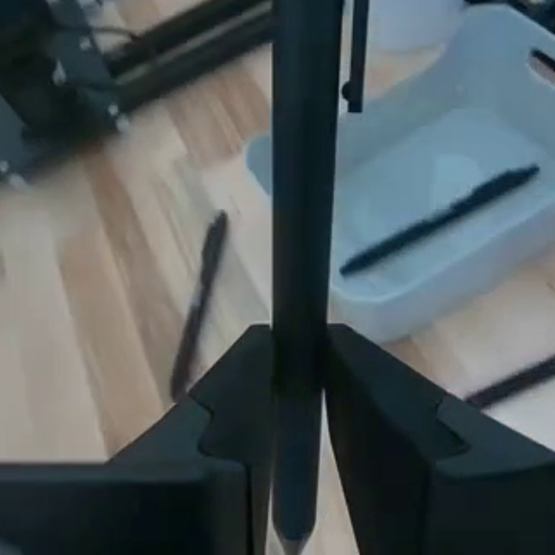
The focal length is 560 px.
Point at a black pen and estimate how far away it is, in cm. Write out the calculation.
Location: (516, 177)
Opposite edges: (341, 271), (535, 166)
Span in the image = √((535 - 341)² + (271 - 166)²) = 221 px
True span ≈ 14.6 cm
Depth = focal length · true span / span in the image = 560 · 14.6 / 221 = 37.0 cm
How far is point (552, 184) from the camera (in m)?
0.365
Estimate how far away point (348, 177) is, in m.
0.409
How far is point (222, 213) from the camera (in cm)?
42.0
